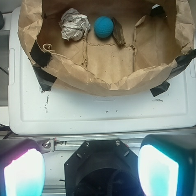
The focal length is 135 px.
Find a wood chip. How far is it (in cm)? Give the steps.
Location: (118, 34)
Edge pixels: (113, 17), (120, 45)
Apparent size = sqrt((120 - 113)^2 + (45 - 17)^2) = 29 px
Actual size: about 6.5 cm
Depth = focal length * actual size / apparent size = 135 * 6.5 / 29 = 30.3 cm
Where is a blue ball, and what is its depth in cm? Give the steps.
Location: (103, 27)
Edge pixels: (103, 16), (103, 38)
Apparent size = 38 - 16 = 22 px
Actual size: about 4.2 cm
Depth = focal length * actual size / apparent size = 135 * 4.2 / 22 = 25.8 cm
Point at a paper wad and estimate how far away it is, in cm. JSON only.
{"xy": [74, 24], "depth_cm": 25.8}
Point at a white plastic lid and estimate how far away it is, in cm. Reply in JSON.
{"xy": [105, 110], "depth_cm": 28.9}
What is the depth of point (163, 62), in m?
0.282
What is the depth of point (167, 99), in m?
0.288
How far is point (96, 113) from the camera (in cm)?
28.9
